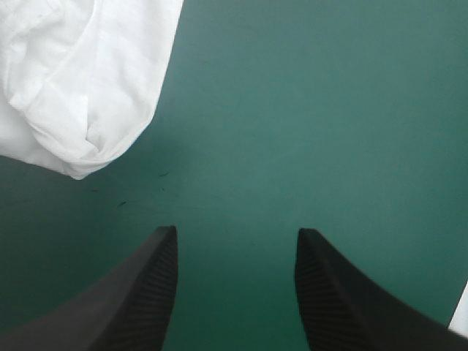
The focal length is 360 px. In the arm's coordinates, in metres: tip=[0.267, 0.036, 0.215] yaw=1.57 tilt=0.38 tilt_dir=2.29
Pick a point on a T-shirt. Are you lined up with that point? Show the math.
T-shirt: at (88, 80)
Spot straight below the gripper: (179, 182)
Offset right in the picture ≈ -0.057 m
Offset up in the picture ≈ 0.067 m
Picture right, in the arm's axes = (cos(yaw), sin(yaw)) = (cos(1.57), sin(1.57)) = (0.001, 1.000)
Picture up, in the arm's axes = (-sin(yaw), cos(yaw)) = (-1.000, 0.001)
Move = offset right · picture right + offset up · picture up = -0.057 · (0.001, 1.000) + 0.067 · (-1.000, 0.001) = (-0.067, -0.057) m
Target = tip + move = (0.267, 0.036) + (-0.067, -0.057) = (0.200, -0.021) m
Distance to move = √((-0.067)² + (-0.057)²) = 0.088 m
Lined up (within 0.02 m)? 0.088 ≥ 0.02, so no
